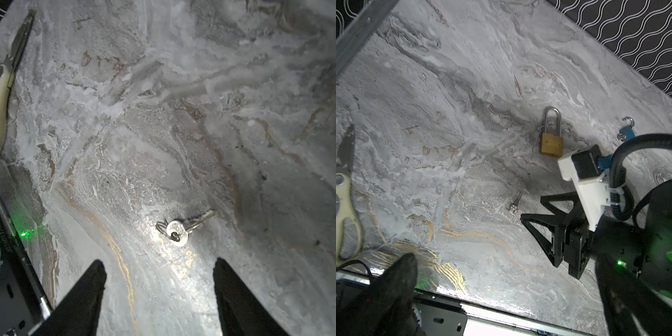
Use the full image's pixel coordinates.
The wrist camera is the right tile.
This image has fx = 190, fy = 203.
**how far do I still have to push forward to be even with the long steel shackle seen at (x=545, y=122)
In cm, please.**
37.2 centimetres.

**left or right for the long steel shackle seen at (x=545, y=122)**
Confirmed: right.

